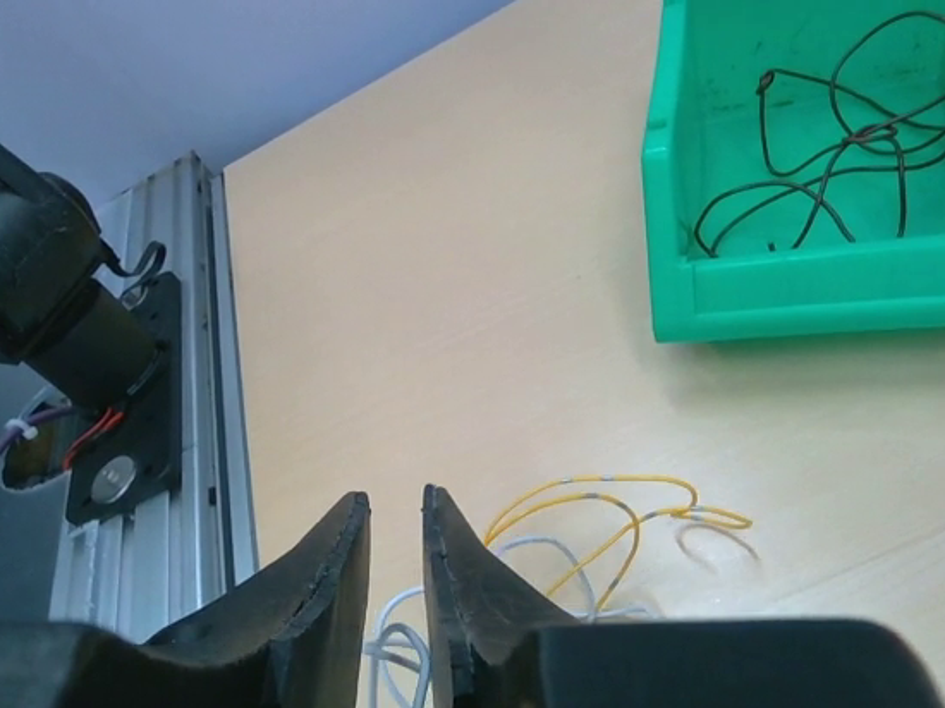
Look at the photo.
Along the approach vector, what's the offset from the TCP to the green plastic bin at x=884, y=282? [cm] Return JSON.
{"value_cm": 9.0}
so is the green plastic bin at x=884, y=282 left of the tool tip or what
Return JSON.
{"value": false}
